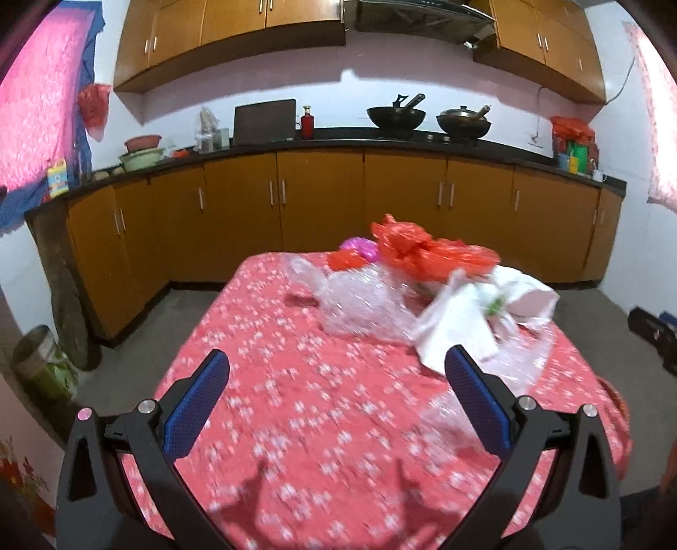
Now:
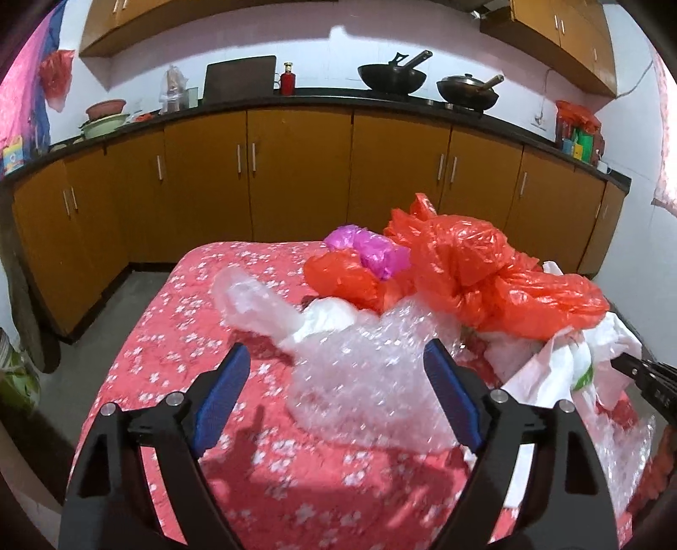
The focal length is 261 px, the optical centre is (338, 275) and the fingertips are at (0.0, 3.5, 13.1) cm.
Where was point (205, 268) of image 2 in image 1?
[263, 267]
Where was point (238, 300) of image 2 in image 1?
[296, 268]
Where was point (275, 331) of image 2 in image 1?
[312, 285]
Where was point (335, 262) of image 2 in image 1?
[345, 253]
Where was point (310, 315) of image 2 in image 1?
[330, 279]
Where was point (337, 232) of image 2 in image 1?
[347, 241]
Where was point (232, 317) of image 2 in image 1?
[293, 276]
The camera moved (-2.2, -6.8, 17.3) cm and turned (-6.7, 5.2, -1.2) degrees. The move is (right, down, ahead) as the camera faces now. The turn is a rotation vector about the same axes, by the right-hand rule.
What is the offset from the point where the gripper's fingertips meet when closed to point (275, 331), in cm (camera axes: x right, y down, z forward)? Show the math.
In image 1: (312, 285)
Lens distortion: small
Corrected for the turn = (312, 285) rotated by (6.7, -5.2, 1.2) degrees = (288, 254)
Shift in y = 254 - 331 = -77 px
Pixels from centre = 254 - 275 = -21 px
Depth = (focal length * move down - pixels from centre * move ahead) / shift = (261 * (-6.8) - (-21) * 17.3) / (-77) = (-1774.8 - (-363.3)) / (-77) = -1411.5 / (-77) = 18.3 cm
Right of the camera ≈ -4.5 cm
Down from the camera ≈ 4.1 cm
From the fingertips = (right, down, depth) - fingertips = (-4.5, 4.1, 18.3) - (0.0, 3.5, 13.1) = (-4.5, 0.6, 5.2) cm
Between the fingers? no
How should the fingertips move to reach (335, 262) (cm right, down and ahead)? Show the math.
In image 1: (345, 253)
Lens distortion: small
Corrected for the turn = (345, 253) rotated by (6.7, -5.2, 1.2) degrees = (322, 222)
Shift in y = 222 - 262 = -40 px
Pixels from centre = 222 - 275 = -53 px
Depth = (focal length * move down - pixels from centre * move ahead) / shift = (261 * (-6.8) - (-53) * 17.3) / (-40) = (-1774.8 - (-916.9)) / (-40) = -857.9 / (-40) = 21.4 cm
Right of the camera = (x - centre x) * depth / focal length = (335 - 338) * 21.4 / 261 = -0.2 cm
Down from the camera = (y - centre y) * depth / focal length = (262 - 275) * 21.4 / 261 = -1.1 cm
From the fingertips = (right, down, depth) - fingertips = (-0.2, -1.1, 21.4) - (0.0, 3.5, 13.1) = (-0.2, -4.6, 8.3) cm
Between the fingers? no
